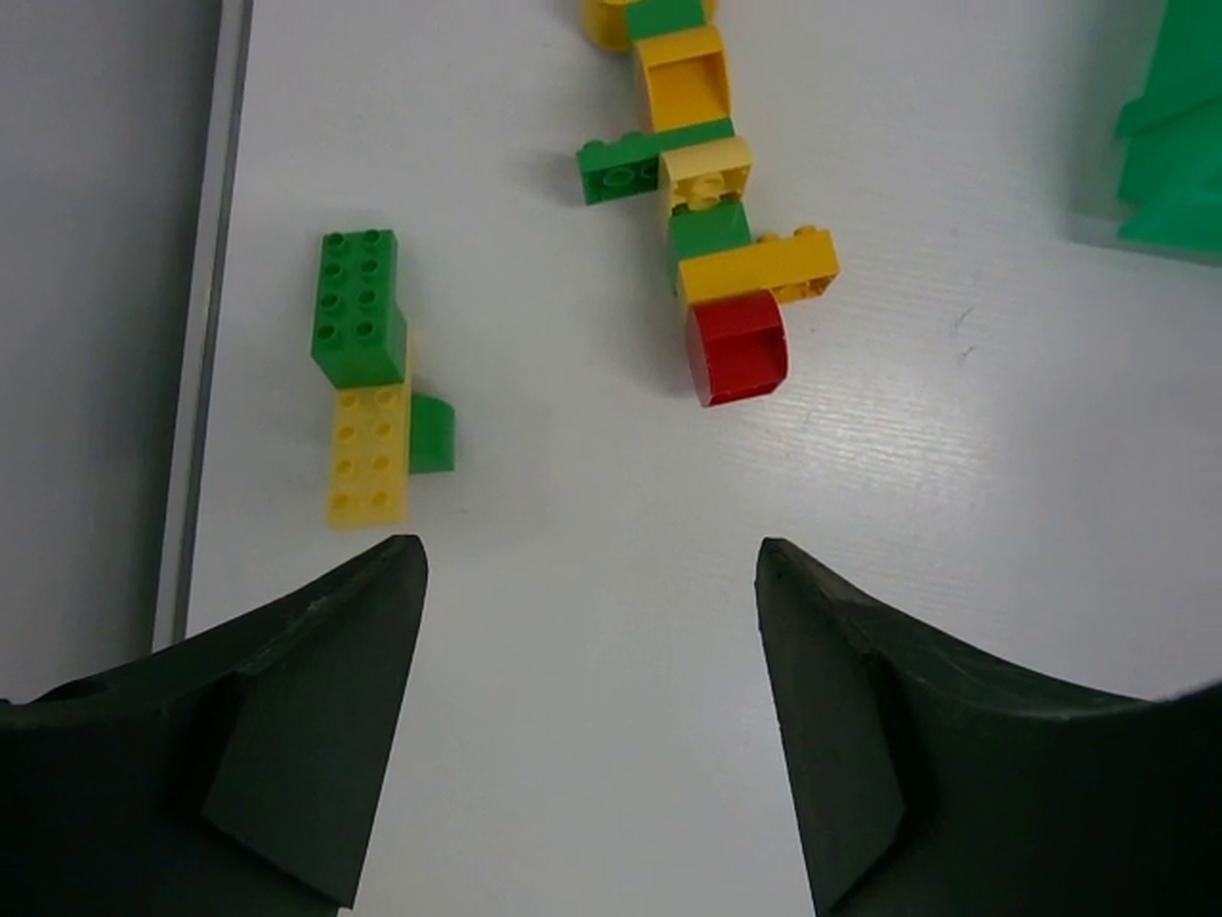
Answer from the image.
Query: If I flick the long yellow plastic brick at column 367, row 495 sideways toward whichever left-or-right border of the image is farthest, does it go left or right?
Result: Right
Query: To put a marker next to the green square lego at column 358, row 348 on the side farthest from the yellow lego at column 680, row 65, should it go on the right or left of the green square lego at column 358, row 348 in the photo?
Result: Left
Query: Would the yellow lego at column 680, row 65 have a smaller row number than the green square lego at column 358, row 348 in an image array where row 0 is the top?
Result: Yes
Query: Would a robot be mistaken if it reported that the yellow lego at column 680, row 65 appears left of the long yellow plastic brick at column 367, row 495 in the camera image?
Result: Yes
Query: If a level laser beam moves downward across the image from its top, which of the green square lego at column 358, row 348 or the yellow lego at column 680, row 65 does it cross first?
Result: The yellow lego
